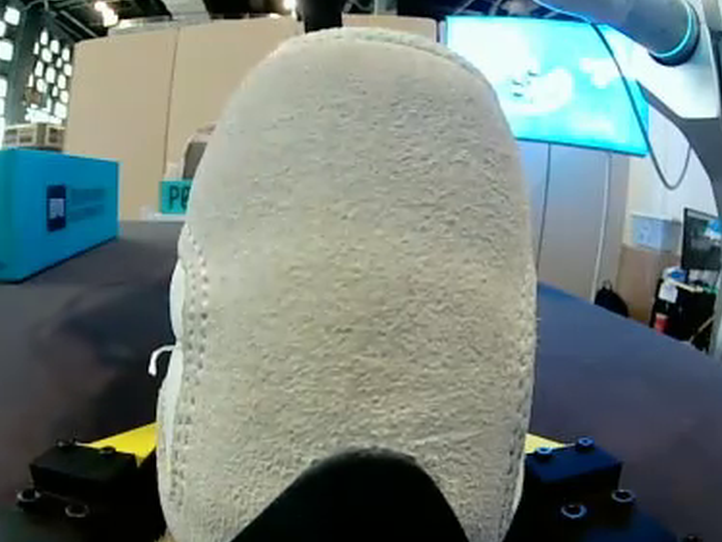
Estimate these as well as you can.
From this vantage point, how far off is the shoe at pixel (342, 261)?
Approx. 5.6 cm

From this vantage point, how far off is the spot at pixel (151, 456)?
Approx. 7.1 cm

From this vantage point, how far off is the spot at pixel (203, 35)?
Approx. 208.1 cm

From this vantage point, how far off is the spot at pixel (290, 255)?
Approx. 5.6 cm

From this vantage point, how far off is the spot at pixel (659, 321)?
Approx. 198.2 cm

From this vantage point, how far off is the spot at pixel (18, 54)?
Approx. 394.1 cm

